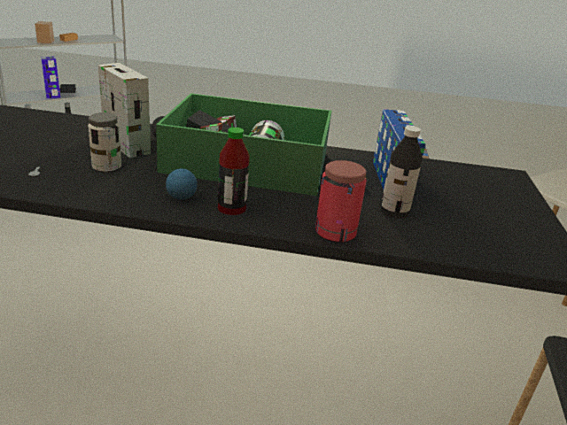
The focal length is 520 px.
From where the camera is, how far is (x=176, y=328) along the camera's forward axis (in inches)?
83.06

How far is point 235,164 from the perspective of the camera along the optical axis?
102.8 cm

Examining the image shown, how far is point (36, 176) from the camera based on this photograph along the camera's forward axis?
3.780 feet

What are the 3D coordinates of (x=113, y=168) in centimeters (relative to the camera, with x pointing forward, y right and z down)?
(120.2, -39.7, -10.3)

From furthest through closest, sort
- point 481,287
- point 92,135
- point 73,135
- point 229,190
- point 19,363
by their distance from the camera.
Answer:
1. point 481,287
2. point 19,363
3. point 73,135
4. point 92,135
5. point 229,190

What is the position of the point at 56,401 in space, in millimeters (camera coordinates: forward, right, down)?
(1738, -774, 644)

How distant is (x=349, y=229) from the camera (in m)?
1.01

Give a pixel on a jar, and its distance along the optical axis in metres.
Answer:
(340, 201), 0.979 metres

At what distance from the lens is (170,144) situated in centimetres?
118.8

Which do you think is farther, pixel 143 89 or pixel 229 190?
pixel 143 89

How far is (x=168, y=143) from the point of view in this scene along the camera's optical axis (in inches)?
46.76

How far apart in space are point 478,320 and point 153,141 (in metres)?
1.68

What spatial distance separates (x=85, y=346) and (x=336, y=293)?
1.11 m

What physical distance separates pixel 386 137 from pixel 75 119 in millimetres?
882

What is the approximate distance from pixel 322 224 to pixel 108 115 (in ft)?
1.82

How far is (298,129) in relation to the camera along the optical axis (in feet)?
4.58

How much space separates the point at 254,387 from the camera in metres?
1.89

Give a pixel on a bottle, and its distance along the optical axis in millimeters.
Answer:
(233,174), 1038 millimeters

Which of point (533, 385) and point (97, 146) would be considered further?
point (533, 385)
